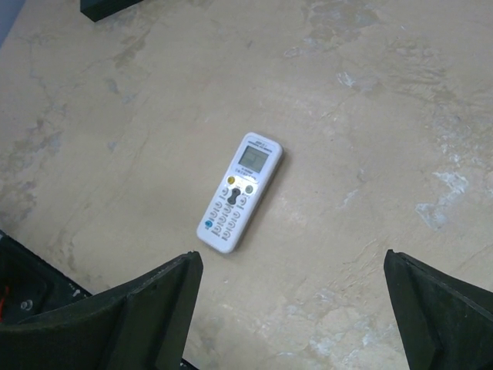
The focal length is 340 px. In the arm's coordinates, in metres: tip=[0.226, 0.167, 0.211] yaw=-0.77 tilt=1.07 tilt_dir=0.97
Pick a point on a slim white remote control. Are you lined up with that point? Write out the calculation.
Slim white remote control: at (253, 165)
Where the gripper would land if lowered vertically: (356, 258)
Error right in the picture ≈ -0.102 m
Error up in the picture ≈ 0.099 m
Picture right, in the arm's axes = (cos(yaw), sin(yaw)) = (cos(-0.77), sin(-0.77)) = (0.718, -0.696)
Picture up, in the arm's axes = (-sin(yaw), cos(yaw)) = (0.696, 0.718)
Move = error right × picture right + error up × picture up = -0.102 × (0.718, -0.696) + 0.099 × (0.696, 0.718) = (-0.004, 0.142) m
Goal = tip + move = (0.226, 0.167) + (-0.004, 0.142) = (0.222, 0.309) m
Distance to move = √((-0.004)² + 0.142²) = 0.142 m
Lined up (within 0.02 m)? 0.142 ≥ 0.02, so no
